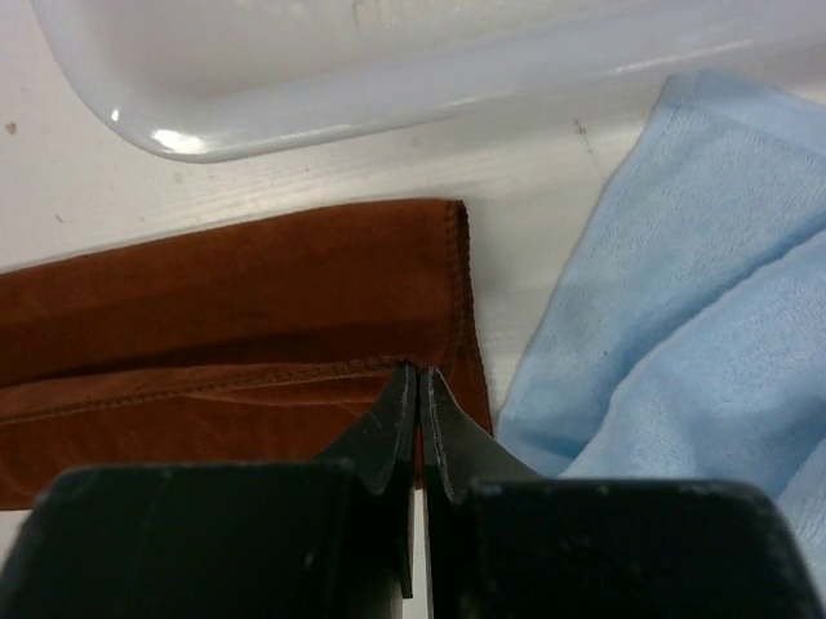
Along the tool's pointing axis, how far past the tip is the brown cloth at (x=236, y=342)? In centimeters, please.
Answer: 7.0cm
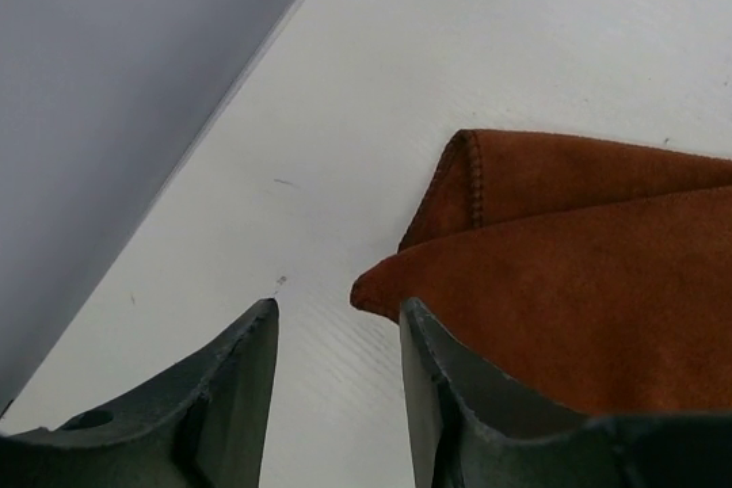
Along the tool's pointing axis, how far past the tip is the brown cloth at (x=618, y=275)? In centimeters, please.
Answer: 4.5cm
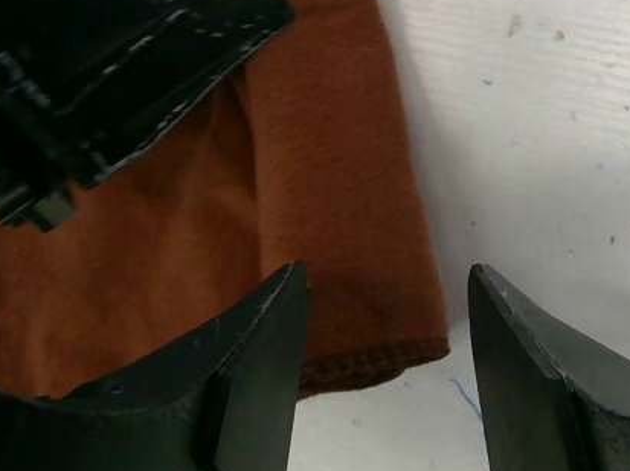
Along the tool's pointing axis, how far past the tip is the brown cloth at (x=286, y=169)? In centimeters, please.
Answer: 4.7cm
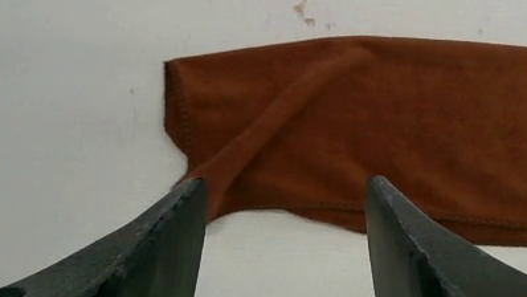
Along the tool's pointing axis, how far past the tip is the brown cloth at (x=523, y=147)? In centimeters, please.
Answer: 14.2cm
